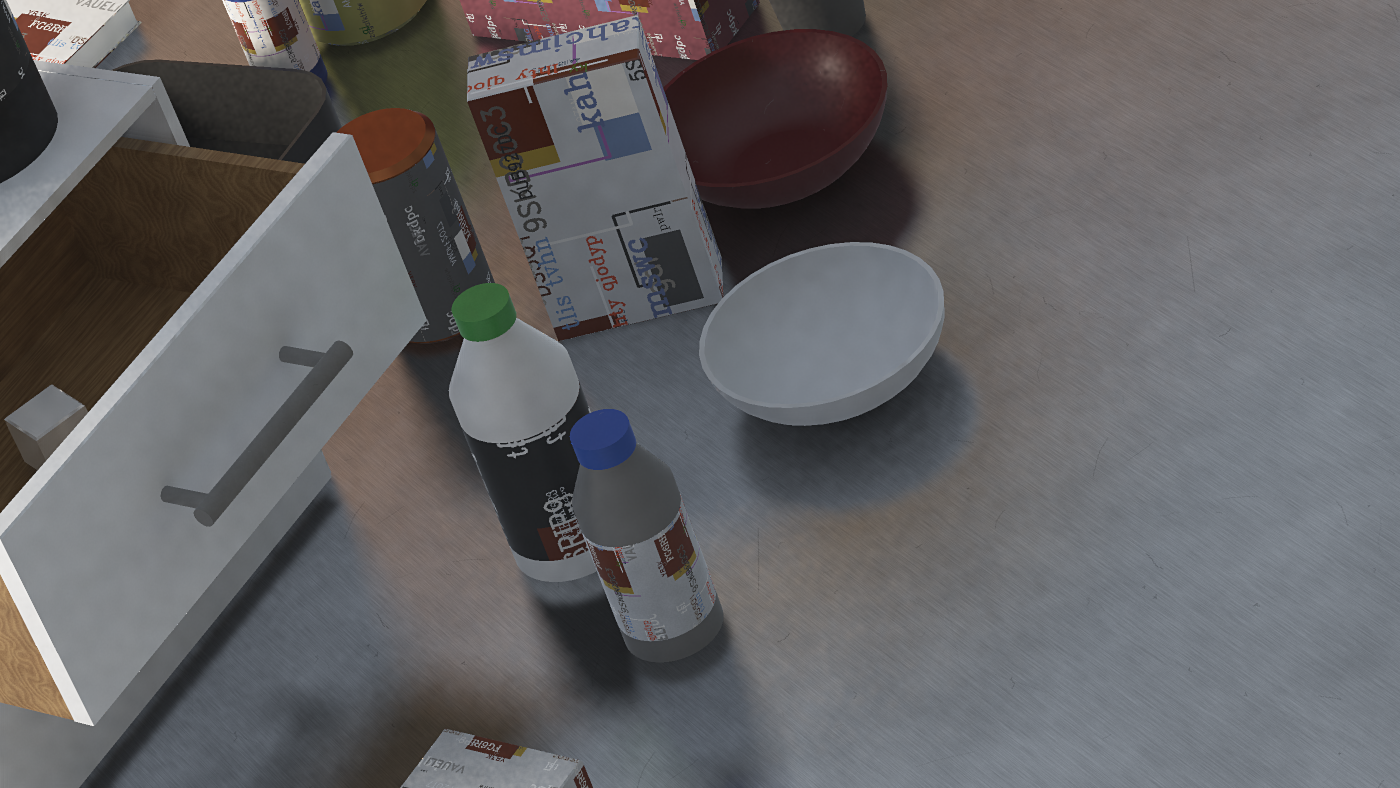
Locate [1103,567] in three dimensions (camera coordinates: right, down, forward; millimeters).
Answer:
(199, 85, 2152)

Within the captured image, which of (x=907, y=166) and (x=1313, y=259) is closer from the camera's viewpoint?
(x=1313, y=259)

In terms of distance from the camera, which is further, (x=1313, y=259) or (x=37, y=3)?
(x=37, y=3)

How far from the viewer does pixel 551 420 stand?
219.5 centimetres

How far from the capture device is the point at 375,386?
2426mm

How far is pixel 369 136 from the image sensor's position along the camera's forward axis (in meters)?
2.394

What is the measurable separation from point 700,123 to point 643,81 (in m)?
0.200

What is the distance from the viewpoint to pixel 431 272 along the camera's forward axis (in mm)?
2407

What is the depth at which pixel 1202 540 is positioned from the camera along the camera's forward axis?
2.147 m

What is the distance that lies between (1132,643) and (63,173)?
57.5 cm

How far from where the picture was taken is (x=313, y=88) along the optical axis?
2.580m

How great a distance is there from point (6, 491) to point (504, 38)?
22.60 inches

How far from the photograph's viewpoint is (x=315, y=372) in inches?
82.52

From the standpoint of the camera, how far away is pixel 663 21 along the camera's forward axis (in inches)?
101.36

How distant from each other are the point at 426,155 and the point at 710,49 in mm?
261

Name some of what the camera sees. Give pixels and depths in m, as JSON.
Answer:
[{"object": "bottle", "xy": [521, 430], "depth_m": 2.191}]

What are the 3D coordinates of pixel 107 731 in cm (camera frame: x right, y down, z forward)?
(-30.3, 17.2, 223.3)
